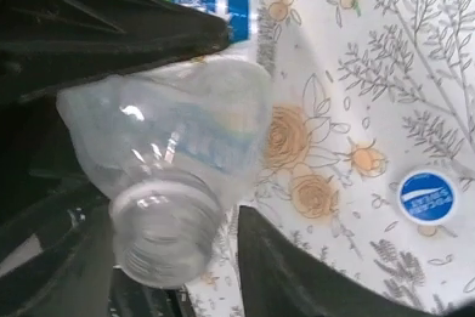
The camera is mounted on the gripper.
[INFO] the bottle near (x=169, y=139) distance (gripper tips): 2.6 cm
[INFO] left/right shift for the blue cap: 12.5 cm to the right
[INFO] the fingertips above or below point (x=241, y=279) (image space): above
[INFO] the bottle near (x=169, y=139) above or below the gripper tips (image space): above
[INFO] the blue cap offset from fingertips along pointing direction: 5.8 cm
